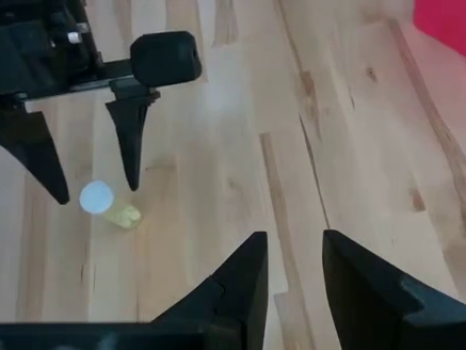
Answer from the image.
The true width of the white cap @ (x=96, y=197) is 25 mm.
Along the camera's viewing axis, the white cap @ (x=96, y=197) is 276 mm out.
